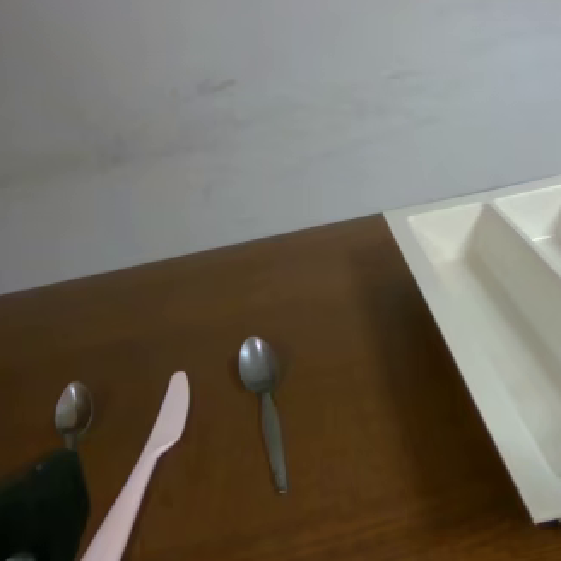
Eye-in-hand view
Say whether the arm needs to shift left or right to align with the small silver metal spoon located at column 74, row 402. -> Left.
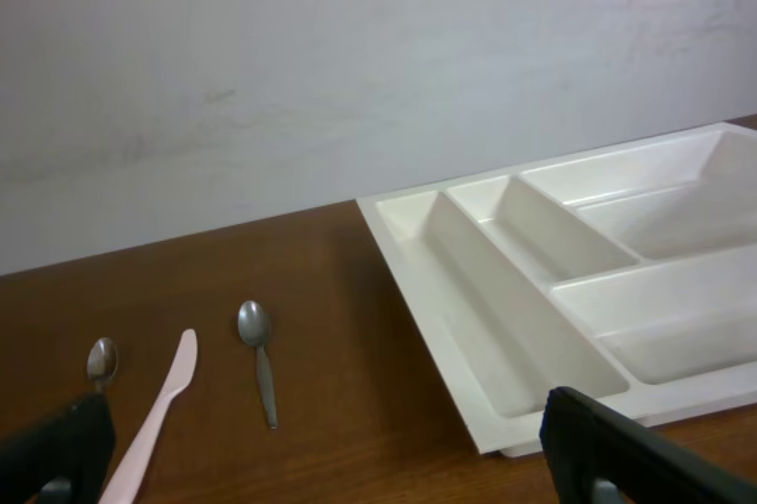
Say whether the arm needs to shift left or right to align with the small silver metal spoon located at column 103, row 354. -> Left.
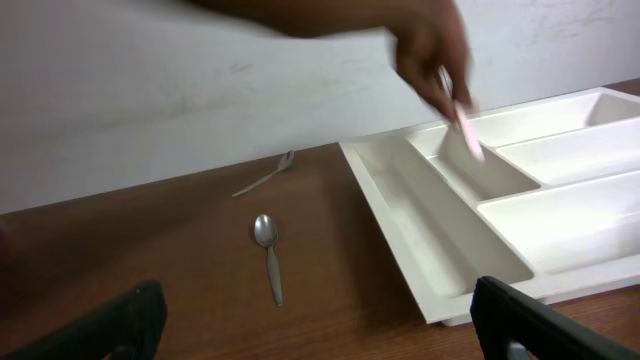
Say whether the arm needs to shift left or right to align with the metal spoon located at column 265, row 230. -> Left.
